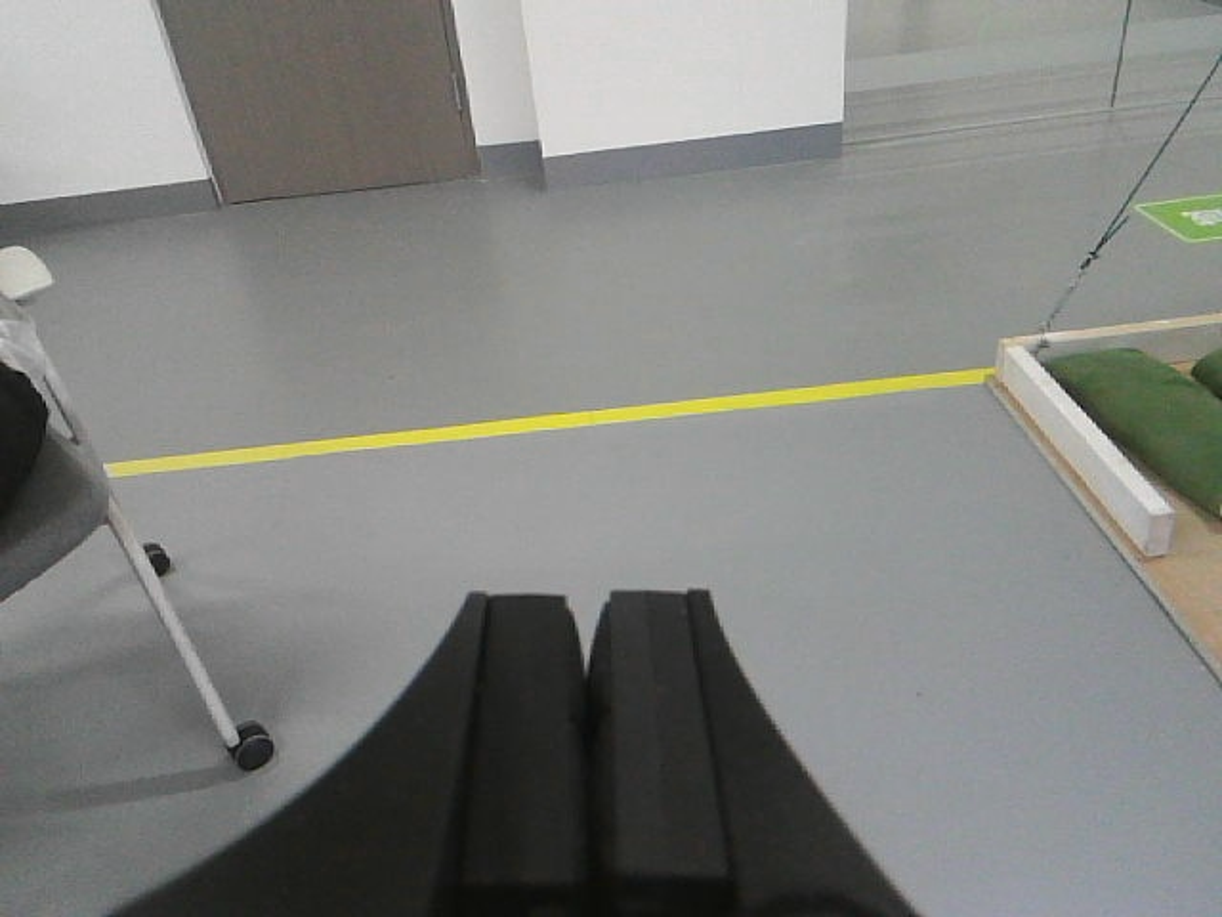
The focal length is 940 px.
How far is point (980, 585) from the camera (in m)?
1.346
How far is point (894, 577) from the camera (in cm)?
137.8
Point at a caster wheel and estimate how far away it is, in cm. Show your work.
Location: (252, 753)
Edges: (237, 726), (263, 764)
Apparent size = sqrt((263 - 237)**2 + (764 - 726)**2) = 46 px
Physical size ~ 5.9 cm
Depth = focal length * physical size / apparent size = 940 * 5.9 / 46 = 120.6 cm
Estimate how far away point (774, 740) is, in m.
0.102
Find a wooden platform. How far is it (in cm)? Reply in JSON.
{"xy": [1165, 535], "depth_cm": 130.7}
